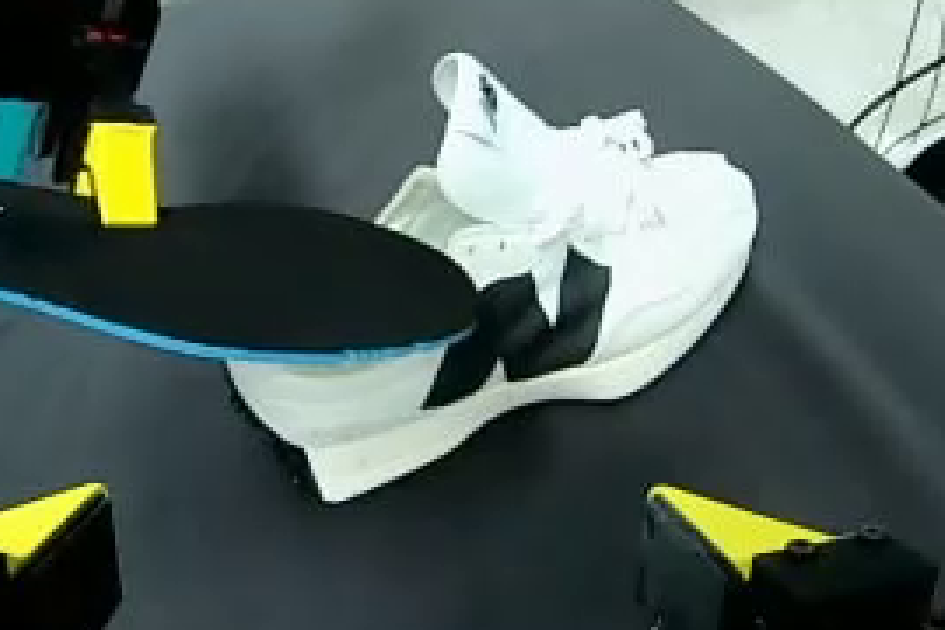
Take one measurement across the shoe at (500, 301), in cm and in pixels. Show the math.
Physical size ≈ 23.2 cm
Edges: (369, 489), (632, 113)
Size in the image = √((632 − 369)² + (489 − 113)²) = 459 px
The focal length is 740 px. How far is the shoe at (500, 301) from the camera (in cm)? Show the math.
Depth = focal length × physical size ÷ size in the image = 740 × 23.2 ÷ 459 = 37.4 cm
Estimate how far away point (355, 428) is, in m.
0.322
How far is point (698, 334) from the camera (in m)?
0.356
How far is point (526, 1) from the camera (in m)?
0.697
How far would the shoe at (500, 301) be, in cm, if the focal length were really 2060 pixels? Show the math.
Depth = focal length × physical size ÷ size in the image = 2060 × 23.2 ÷ 459 = 104.1 cm
